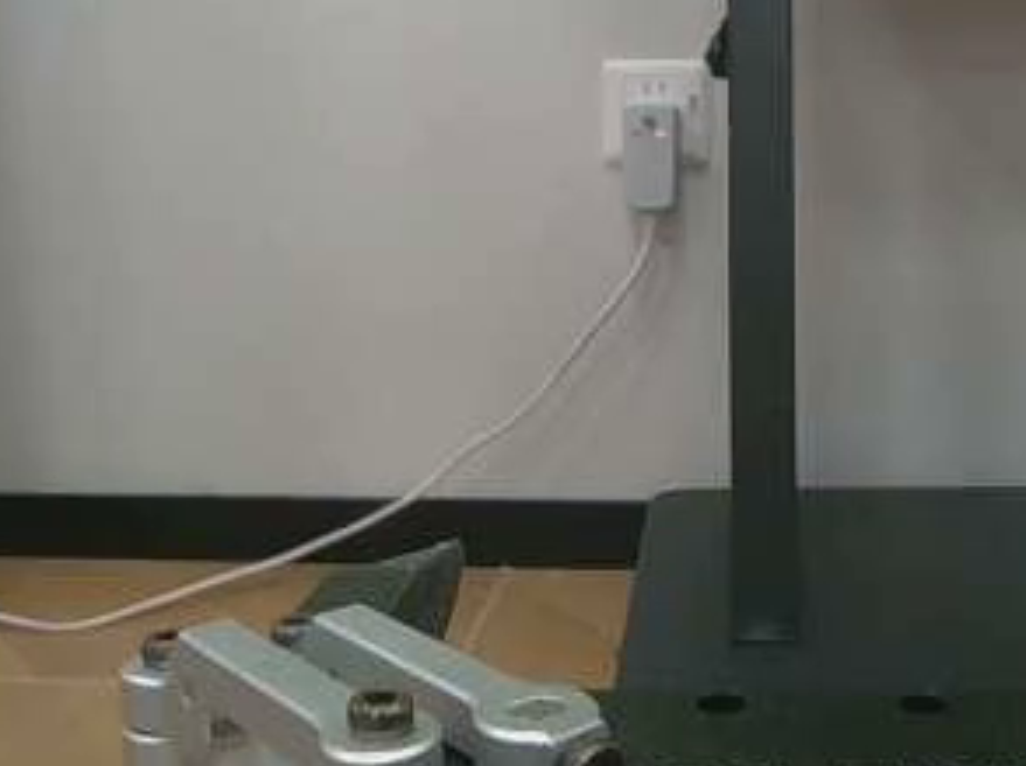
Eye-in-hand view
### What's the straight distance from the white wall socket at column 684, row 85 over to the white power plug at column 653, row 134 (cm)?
It comes to 5.4 centimeters.

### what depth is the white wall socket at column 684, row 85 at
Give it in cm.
Its depth is about 112.3 centimeters.

